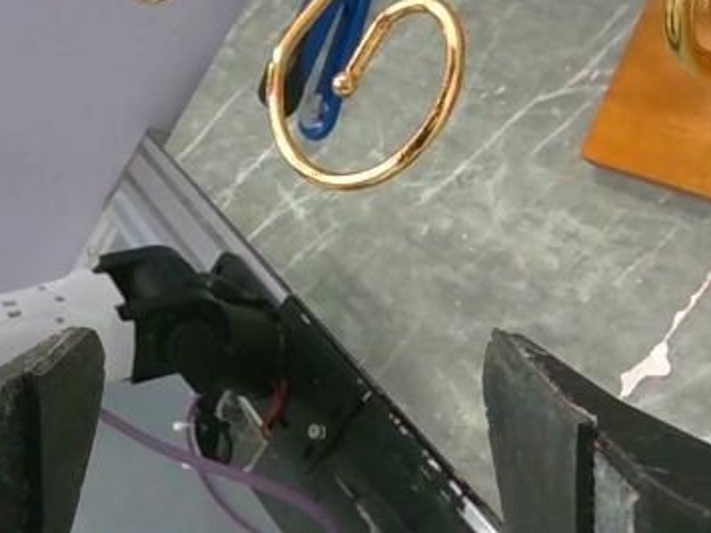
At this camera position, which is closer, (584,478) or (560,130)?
(584,478)

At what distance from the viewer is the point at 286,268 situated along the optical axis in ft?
2.231

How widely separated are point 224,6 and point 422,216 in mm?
334

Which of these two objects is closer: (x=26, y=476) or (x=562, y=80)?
(x=26, y=476)

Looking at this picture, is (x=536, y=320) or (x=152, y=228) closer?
(x=536, y=320)

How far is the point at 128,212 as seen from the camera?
0.836 meters

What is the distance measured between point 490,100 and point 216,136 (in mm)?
287

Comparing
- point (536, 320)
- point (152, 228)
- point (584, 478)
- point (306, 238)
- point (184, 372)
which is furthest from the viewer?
point (152, 228)

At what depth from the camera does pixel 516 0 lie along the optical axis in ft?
1.938

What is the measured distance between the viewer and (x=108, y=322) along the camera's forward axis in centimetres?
53.4

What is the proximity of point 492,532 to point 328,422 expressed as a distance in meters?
0.141

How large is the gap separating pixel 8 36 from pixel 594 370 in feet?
1.785

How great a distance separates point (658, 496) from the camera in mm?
78

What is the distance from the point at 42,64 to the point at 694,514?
767 mm

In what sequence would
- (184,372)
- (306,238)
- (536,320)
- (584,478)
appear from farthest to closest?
(306,238) > (184,372) > (536,320) > (584,478)

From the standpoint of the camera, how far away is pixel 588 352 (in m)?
0.503

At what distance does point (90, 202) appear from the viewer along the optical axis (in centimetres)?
85.2

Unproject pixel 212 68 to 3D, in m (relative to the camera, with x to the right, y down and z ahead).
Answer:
(-0.134, -0.185, 0.802)

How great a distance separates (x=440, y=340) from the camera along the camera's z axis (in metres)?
0.570

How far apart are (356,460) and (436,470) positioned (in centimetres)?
6.5

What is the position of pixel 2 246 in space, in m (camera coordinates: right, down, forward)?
(-0.344, -0.020, 0.831)

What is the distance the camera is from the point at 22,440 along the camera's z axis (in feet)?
0.364

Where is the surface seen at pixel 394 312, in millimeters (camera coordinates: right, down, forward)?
(26, 31, 600)
